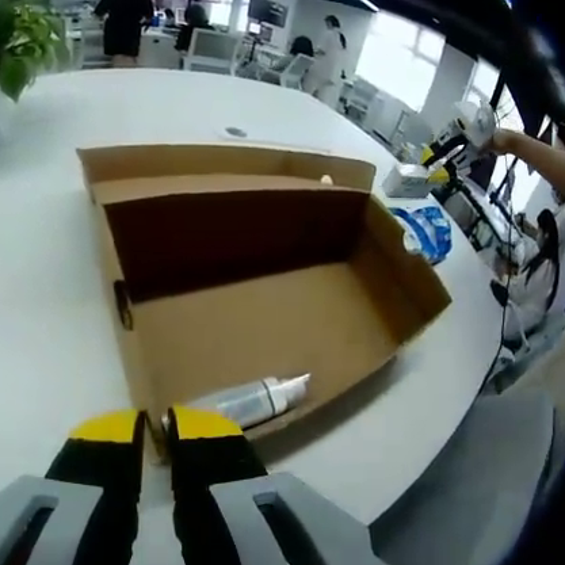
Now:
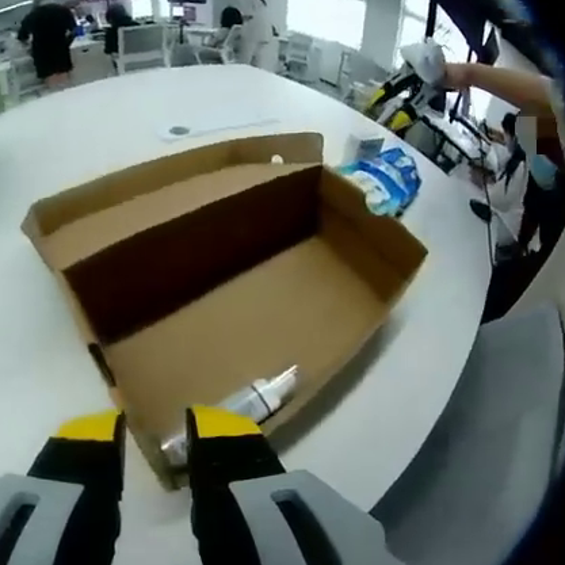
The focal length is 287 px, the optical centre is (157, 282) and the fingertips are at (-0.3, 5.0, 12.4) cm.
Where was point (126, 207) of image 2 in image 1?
[175, 178]
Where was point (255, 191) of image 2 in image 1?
[304, 195]
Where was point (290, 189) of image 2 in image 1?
[336, 205]
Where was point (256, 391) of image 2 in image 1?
[266, 389]
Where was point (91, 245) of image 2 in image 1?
[138, 193]
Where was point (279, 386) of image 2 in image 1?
[288, 390]
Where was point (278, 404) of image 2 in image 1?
[284, 407]
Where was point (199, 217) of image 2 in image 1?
[250, 200]
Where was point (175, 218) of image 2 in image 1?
[228, 192]
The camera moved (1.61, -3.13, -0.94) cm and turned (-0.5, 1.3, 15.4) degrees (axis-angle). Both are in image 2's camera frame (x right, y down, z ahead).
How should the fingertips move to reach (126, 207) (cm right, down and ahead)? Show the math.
Match in image 1: (175, 178)
Lens distortion: too large to triangulate
Depth by eye ≈ 30.2 cm
Right of the camera = (x - centre x) × depth / focal length = (126 - 157) × 30.2 / 287 = -3.3 cm
Down from the camera = (y - centre y) × depth / focal length = (207 - 282) × 30.2 / 287 = -7.9 cm
Offset = (right, down, depth) - fingertips = (-3.3, -7.9, 30.2) - (-0.3, 5.0, 12.4) = (-3.0, -12.9, 17.8) cm
Between the fingers? no
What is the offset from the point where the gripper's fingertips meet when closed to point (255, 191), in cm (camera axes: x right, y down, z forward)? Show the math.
Match in image 1: (304, 195)
Lens distortion: too large to triangulate
Depth by eye ≈ 23.5 cm
Right of the camera ≈ 8.7 cm
Down from the camera ≈ -8.0 cm
Offset = (right, down, depth) - fingertips = (8.7, -8.0, 23.5) - (-0.3, 5.0, 12.4) = (9.0, -13.0, 11.1) cm
Between the fingers? no
